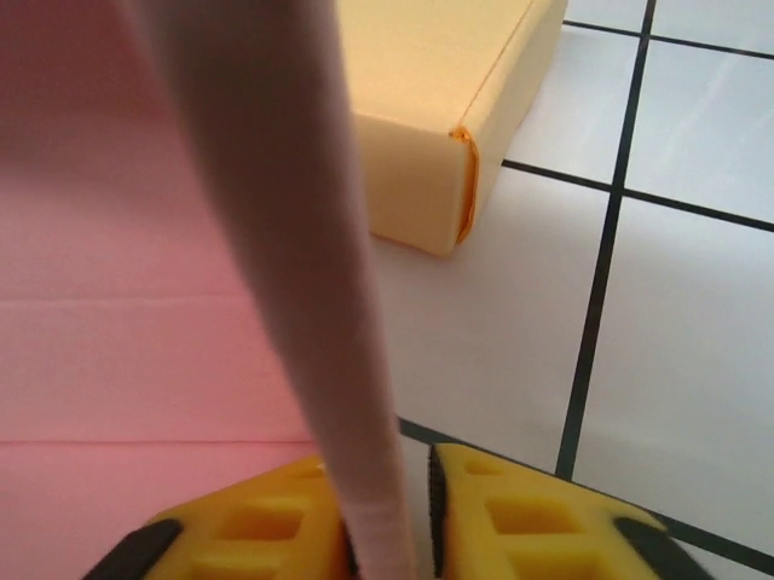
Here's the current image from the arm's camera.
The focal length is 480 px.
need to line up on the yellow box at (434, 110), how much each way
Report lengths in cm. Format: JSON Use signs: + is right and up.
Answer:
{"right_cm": 0.9, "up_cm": 6.1}
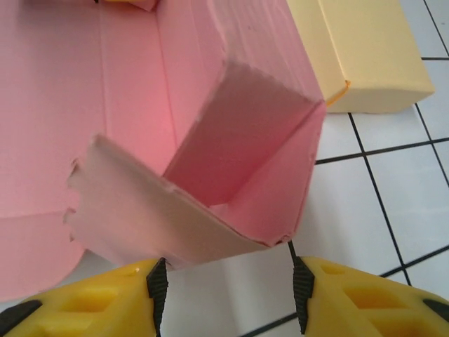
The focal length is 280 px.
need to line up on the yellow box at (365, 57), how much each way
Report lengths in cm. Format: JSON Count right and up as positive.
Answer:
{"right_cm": 10.8, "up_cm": 5.6}
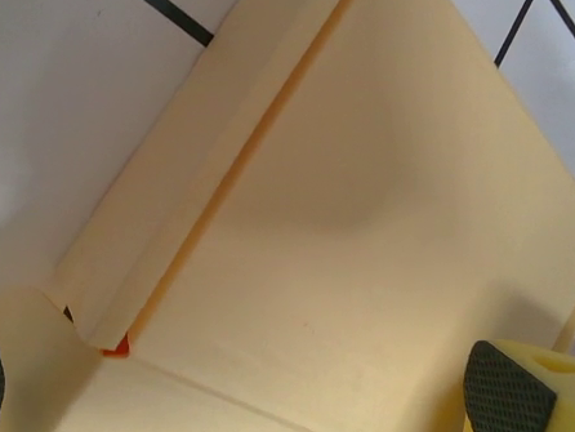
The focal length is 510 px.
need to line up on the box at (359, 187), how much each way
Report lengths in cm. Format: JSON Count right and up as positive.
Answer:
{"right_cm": 2.8, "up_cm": 2.0}
